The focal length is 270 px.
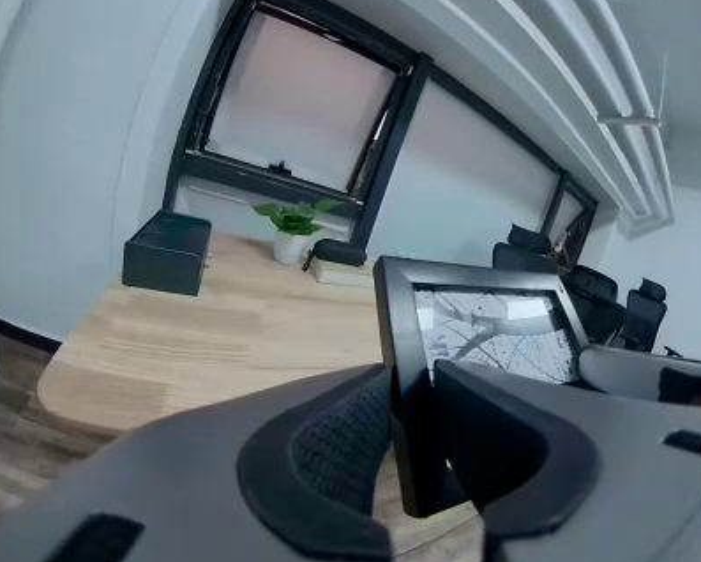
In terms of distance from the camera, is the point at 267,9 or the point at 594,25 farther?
the point at 267,9

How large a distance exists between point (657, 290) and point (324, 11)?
341.7 centimetres

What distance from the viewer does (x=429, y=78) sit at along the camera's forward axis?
44.98 inches

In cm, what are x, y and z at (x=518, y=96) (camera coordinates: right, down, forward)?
(85.6, -97.4, 101.3)

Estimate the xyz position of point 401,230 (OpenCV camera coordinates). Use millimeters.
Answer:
(301, -300, 1551)

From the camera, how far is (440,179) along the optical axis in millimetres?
1478

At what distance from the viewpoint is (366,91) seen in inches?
45.60

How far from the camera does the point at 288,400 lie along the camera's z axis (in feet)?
0.28

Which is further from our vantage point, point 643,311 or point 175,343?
point 643,311

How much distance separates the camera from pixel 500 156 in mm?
1525

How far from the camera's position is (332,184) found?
55.48 inches

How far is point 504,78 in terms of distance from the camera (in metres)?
0.94

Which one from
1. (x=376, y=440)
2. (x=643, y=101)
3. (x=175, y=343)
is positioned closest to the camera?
(x=376, y=440)

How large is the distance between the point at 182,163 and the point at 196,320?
88.8 cm

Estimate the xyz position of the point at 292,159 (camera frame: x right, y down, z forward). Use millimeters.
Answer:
(-314, -602, 1285)

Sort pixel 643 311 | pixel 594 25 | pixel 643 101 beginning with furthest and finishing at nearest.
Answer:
pixel 643 311
pixel 643 101
pixel 594 25

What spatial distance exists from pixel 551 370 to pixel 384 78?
1485mm

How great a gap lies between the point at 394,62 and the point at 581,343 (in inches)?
54.82

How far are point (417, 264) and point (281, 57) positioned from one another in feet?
4.52

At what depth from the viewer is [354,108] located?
120.2 centimetres

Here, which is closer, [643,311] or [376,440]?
[376,440]

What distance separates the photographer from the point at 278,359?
41.5 cm

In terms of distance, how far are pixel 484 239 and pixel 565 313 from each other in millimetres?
1911
